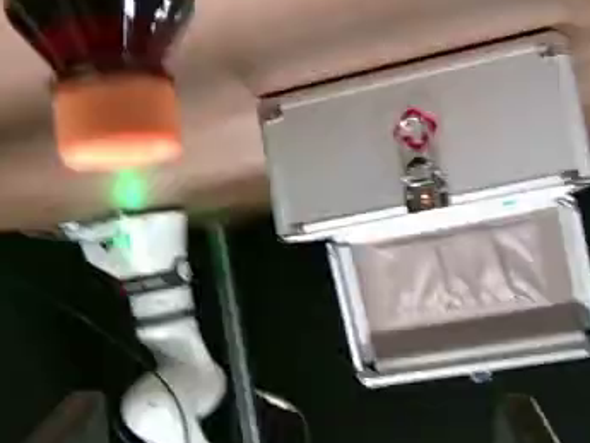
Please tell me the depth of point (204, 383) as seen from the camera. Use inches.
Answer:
around 49.6 in
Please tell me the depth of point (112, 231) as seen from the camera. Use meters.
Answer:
around 1.226 m
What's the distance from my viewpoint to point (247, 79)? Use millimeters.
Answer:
around 487 mm
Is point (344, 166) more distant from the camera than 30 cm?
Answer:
yes
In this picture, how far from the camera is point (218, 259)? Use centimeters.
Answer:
around 168.8 cm
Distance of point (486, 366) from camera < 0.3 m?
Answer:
no
